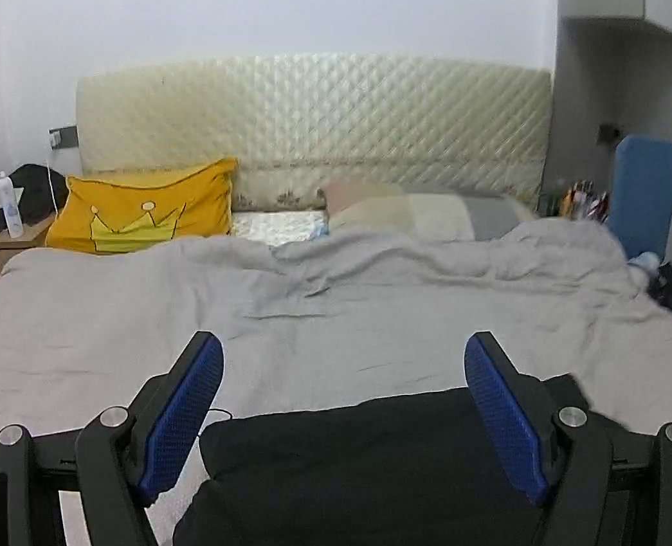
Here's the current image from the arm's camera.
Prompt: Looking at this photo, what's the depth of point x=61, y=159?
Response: 128.2 centimetres

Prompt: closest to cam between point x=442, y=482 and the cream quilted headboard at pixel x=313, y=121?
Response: Point x=442, y=482

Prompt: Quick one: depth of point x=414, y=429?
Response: 39.9 centimetres

